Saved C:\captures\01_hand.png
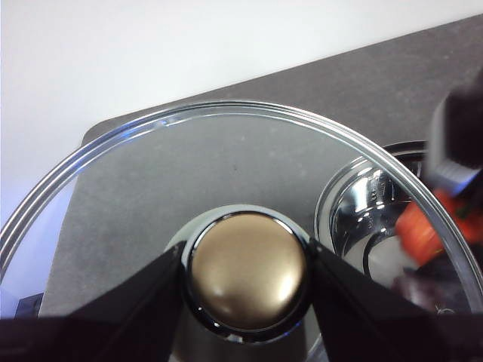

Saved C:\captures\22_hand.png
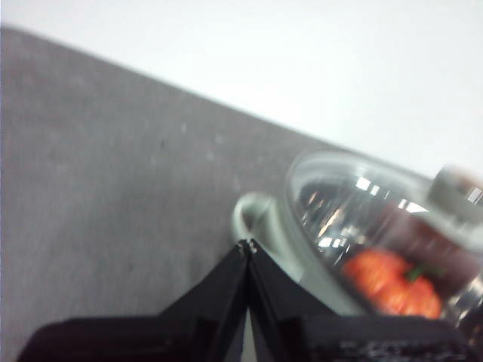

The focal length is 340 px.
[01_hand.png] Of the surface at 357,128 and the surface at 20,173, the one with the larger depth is the surface at 20,173.
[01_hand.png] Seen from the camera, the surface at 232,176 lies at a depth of 25.2 inches.
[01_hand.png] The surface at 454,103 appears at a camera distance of 9.1 inches.
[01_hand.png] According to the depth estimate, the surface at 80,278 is 21.9 inches from the camera.
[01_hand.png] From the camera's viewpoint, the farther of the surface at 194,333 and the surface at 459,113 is the surface at 459,113.
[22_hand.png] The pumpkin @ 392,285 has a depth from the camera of 11.3 inches.
